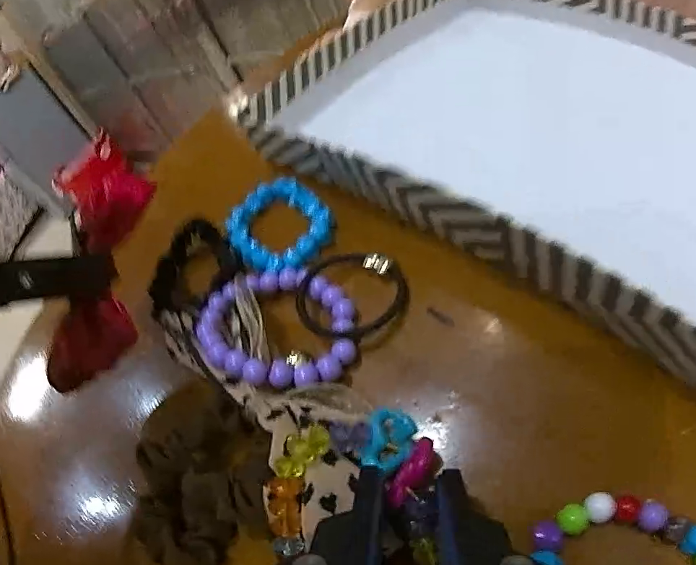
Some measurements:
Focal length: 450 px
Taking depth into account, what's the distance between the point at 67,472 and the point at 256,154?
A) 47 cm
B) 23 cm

B

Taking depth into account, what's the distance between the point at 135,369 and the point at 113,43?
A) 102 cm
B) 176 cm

B

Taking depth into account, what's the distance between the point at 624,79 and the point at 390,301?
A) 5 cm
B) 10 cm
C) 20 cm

C

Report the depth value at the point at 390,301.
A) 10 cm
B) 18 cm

B

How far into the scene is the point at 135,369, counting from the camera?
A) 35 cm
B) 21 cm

B

